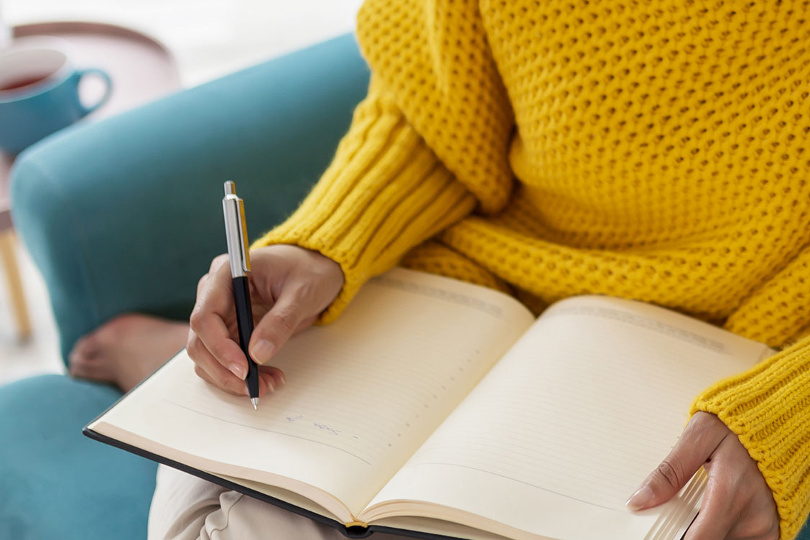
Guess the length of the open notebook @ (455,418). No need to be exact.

close to 35 centimetres

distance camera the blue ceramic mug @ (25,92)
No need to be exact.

It's roughly 102 centimetres from the lens.

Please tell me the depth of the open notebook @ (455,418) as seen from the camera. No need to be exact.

Roughly 70 centimetres from the viewpoint.

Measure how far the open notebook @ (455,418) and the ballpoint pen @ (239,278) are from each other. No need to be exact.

Somewhere around 13 centimetres.

